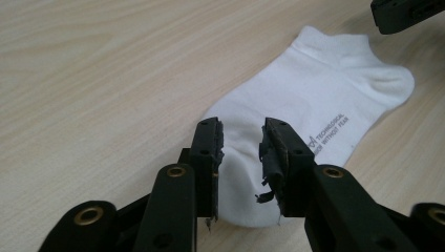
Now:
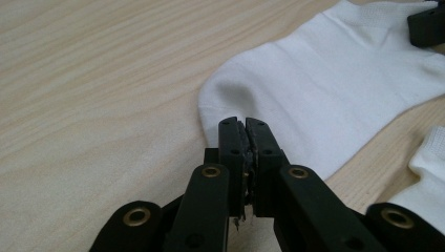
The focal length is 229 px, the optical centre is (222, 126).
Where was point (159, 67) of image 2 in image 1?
out of view
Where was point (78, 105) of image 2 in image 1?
[59, 17]
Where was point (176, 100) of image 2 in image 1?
[131, 16]
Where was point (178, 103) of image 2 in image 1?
[132, 18]
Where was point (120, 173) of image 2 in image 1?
[90, 53]
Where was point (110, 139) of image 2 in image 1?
[83, 36]
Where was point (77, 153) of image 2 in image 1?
[60, 43]
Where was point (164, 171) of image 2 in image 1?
[121, 53]
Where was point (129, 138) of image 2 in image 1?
[97, 35]
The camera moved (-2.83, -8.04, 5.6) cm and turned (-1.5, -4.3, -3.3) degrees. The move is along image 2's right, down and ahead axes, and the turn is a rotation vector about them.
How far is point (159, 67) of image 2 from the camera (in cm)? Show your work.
In image 1: out of view, so can't triangulate
Depth by eye ≈ 13.3 cm
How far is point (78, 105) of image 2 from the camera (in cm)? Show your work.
In image 1: (59, 17)
Lens distortion: small
With the camera's turn undone = (59, 17) rotated by (1.5, 4.3, 3.3) degrees = (88, 7)
Shift in y = 7 - 105 = -98 px
Pixels from centre = 7 - 126 = -119 px
Depth = (focal length * move down - pixels from centre * move ahead) / shift = (229 * (-8.04) - (-119) * 5.6) / (-98) = (-1841.16 - (-666.4)) / (-98) = -1174.76 / (-98) = 12.0 cm
